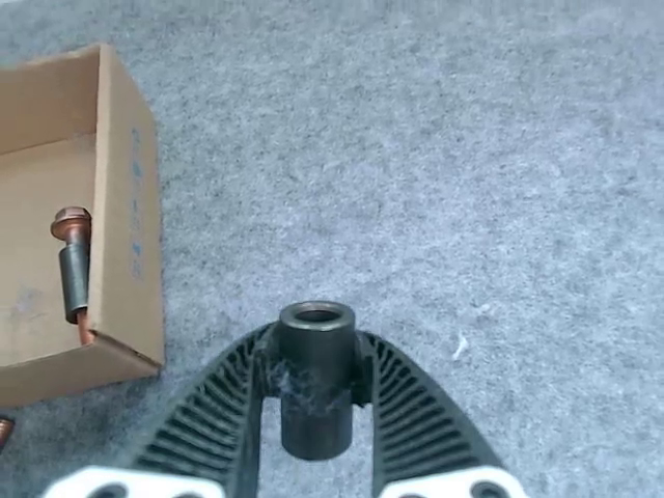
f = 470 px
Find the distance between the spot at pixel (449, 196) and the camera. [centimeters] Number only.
23.1

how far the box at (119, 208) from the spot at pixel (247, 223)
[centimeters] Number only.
6.0

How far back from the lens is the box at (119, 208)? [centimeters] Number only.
19.6

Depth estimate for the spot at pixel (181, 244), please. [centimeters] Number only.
23.4

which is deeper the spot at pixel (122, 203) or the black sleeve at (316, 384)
spot at pixel (122, 203)

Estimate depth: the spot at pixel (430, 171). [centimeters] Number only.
23.9

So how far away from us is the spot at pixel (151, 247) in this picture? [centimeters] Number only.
22.1

